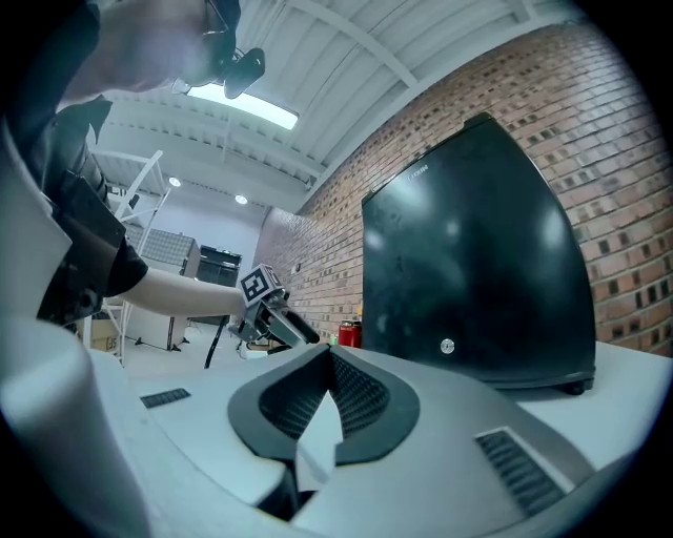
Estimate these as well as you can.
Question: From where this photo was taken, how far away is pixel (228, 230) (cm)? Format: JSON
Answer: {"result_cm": 518.7}

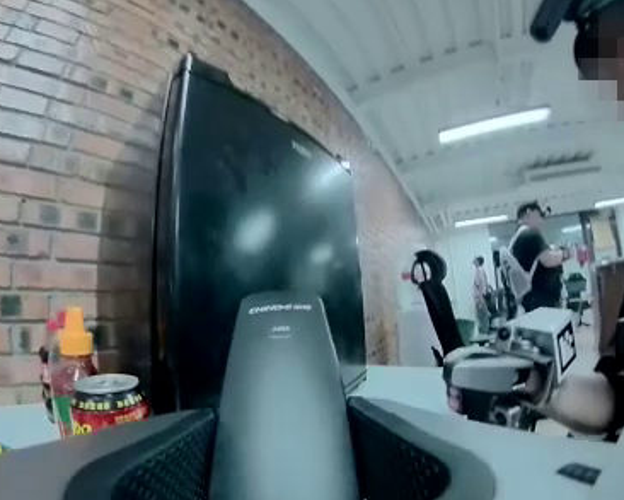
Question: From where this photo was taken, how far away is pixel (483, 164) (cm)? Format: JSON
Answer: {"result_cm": 337.1}

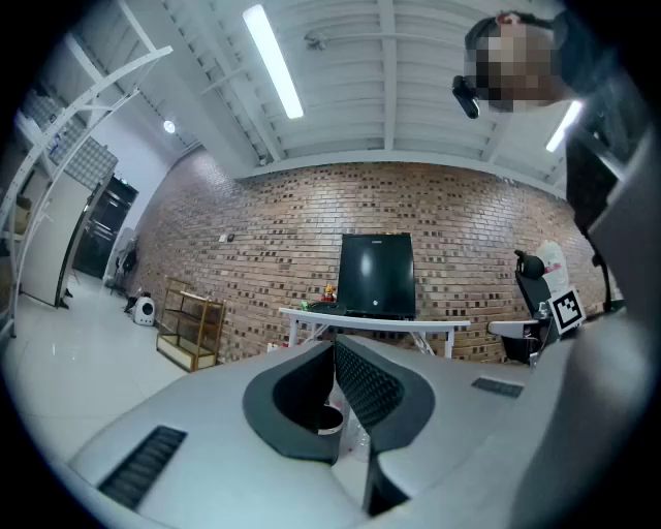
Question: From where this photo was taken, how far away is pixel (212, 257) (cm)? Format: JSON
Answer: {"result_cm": 160.0}

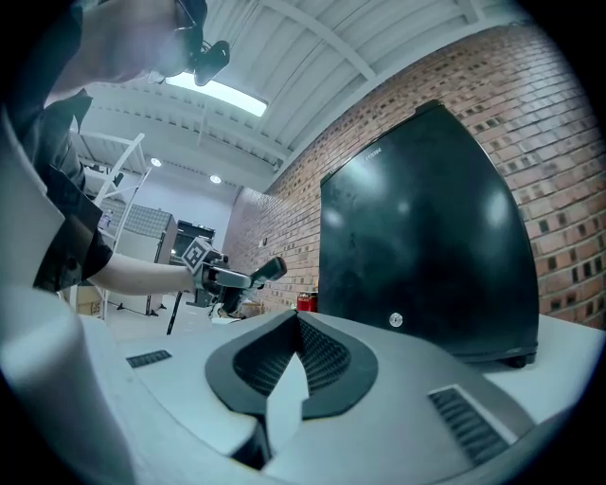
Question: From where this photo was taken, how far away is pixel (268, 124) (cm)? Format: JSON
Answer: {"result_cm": 166.3}

